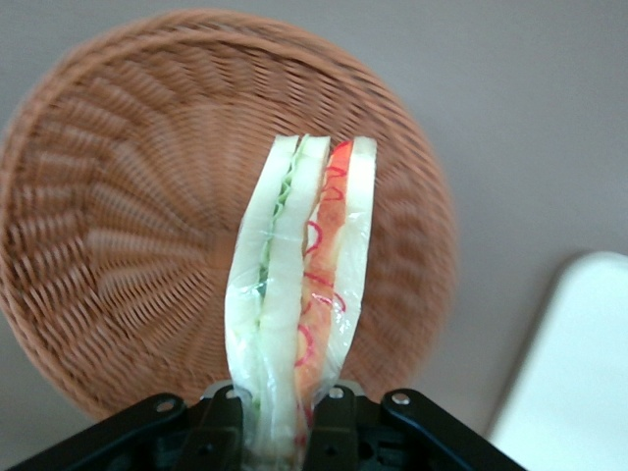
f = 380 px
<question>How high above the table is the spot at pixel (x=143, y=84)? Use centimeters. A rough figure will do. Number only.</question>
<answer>3</answer>
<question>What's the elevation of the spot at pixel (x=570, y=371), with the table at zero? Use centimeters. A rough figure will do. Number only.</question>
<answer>0</answer>
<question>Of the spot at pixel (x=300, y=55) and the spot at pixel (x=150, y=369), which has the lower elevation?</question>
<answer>spot at pixel (x=150, y=369)</answer>
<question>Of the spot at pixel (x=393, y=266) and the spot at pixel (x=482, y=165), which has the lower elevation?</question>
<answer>spot at pixel (x=482, y=165)</answer>
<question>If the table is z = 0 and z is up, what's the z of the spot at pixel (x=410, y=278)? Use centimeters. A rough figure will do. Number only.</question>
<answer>4</answer>
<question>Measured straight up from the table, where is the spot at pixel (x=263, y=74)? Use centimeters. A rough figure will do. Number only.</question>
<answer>3</answer>
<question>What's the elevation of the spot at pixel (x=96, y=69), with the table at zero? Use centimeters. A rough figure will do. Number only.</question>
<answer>5</answer>
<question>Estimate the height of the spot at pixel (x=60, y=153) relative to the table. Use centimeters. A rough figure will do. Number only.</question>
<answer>3</answer>
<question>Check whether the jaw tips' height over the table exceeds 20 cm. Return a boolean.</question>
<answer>False.</answer>
